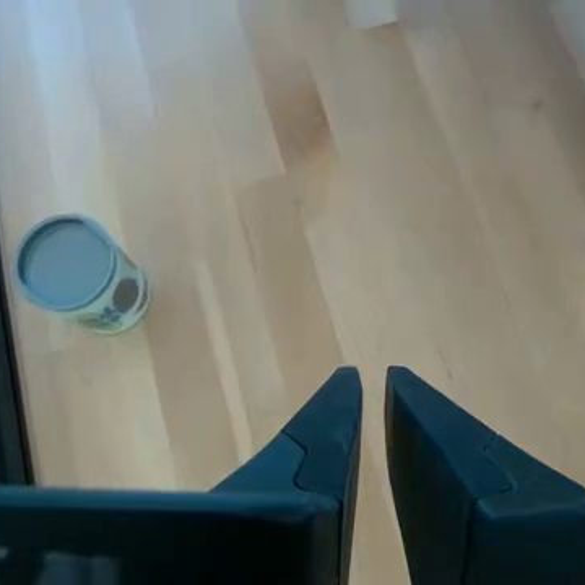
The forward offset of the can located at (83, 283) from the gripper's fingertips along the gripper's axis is 0.22m.
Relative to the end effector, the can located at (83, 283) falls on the left.
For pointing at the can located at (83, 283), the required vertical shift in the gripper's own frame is down.
